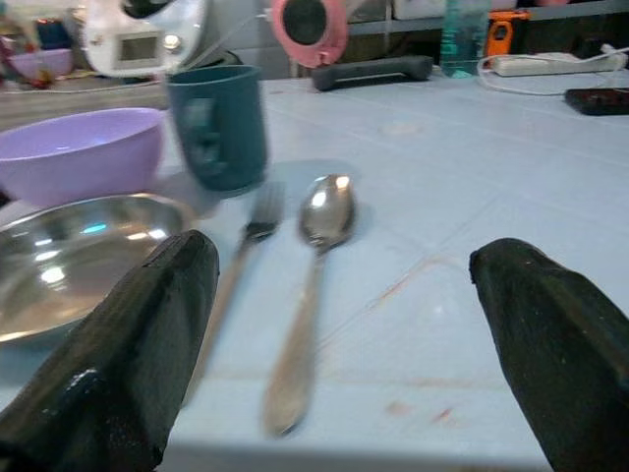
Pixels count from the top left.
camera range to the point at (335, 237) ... 10.1in
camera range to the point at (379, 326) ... 7.8in
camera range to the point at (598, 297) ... 2.7in
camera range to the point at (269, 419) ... 6.3in
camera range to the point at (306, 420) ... 6.2in
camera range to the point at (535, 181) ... 12.4in
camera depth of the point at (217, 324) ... 8.1in
